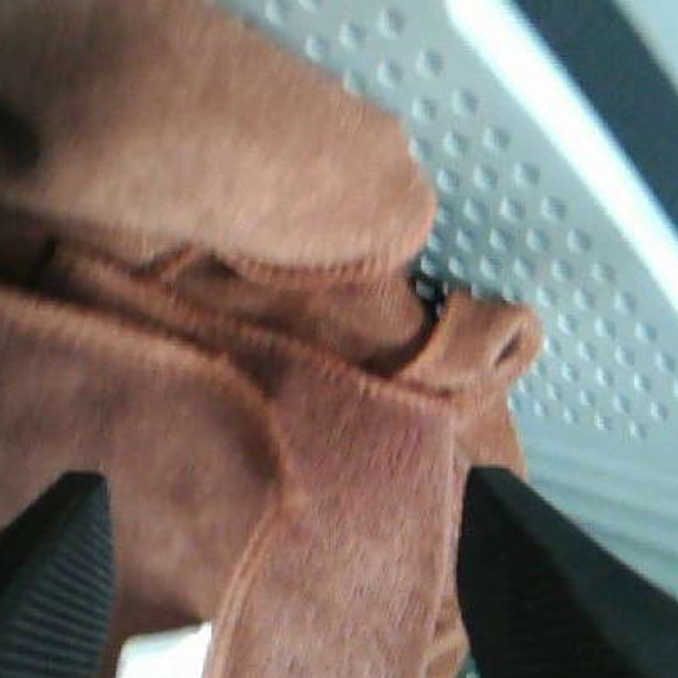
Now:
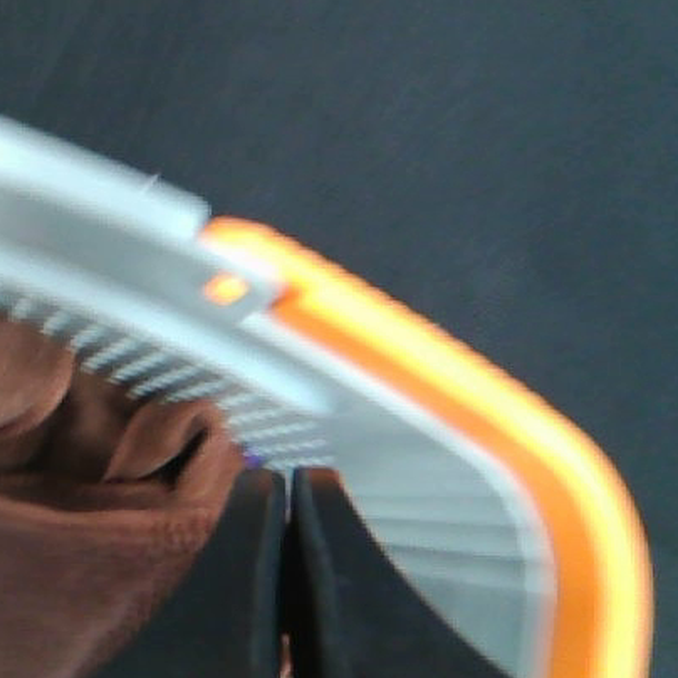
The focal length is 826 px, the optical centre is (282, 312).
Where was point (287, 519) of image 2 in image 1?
on the gripper
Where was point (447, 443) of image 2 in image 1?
out of view
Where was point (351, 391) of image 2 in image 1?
out of view
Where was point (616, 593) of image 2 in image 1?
out of view
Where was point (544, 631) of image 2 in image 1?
out of view
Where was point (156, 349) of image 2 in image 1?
[578, 230]
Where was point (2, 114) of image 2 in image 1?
out of view
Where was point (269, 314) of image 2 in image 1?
out of view
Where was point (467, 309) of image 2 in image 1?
hidden
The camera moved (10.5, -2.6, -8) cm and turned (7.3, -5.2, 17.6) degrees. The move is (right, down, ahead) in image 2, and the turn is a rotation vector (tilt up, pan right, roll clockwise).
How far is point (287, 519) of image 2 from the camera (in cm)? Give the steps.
Match in image 1: it moves with the camera, so can't triangulate
Depth: about 10.2 cm
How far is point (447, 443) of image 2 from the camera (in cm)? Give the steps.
Match in image 1: out of view, so can't triangulate
Depth: about 22.2 cm
